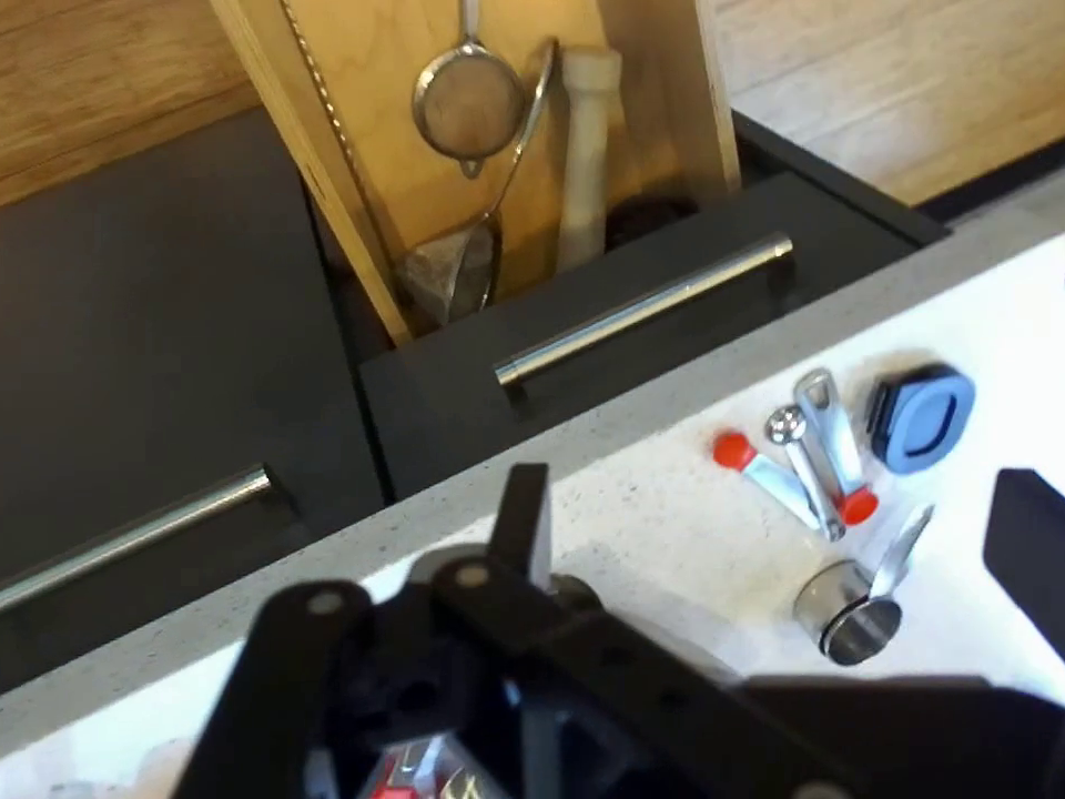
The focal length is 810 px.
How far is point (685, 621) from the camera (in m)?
0.455
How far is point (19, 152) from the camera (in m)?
0.919
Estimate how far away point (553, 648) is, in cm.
9.1
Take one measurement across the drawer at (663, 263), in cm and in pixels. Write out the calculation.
Actual size ≈ 32.1 cm
Endpoints: (368, 406), (845, 175)
Apparent size = √((845 - 368)² + (406 - 175)²) = 530 px
